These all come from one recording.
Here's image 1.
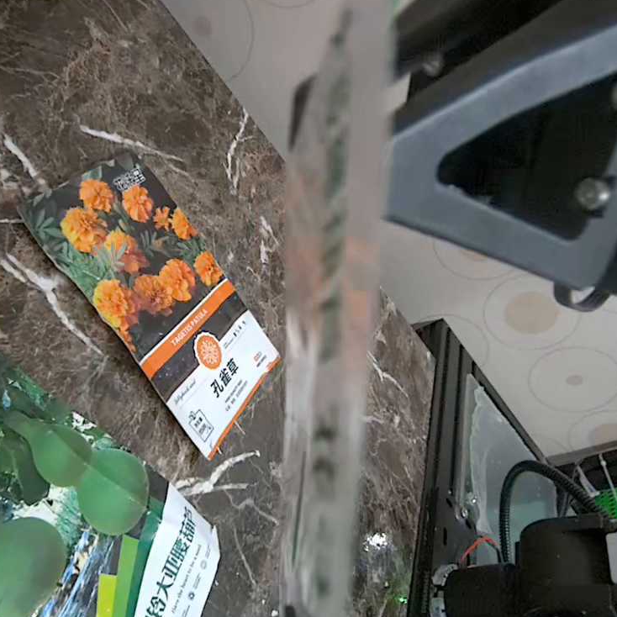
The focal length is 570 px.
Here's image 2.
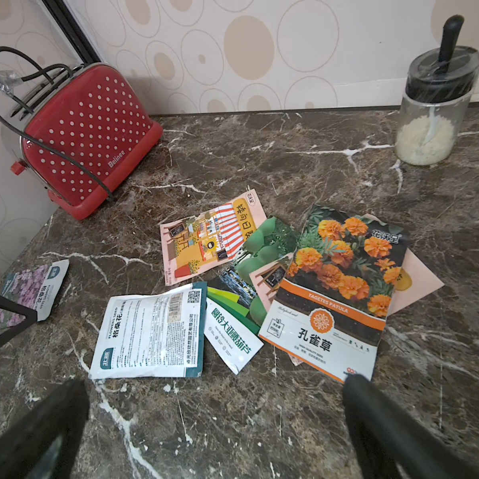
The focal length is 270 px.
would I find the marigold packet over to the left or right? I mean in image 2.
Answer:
right
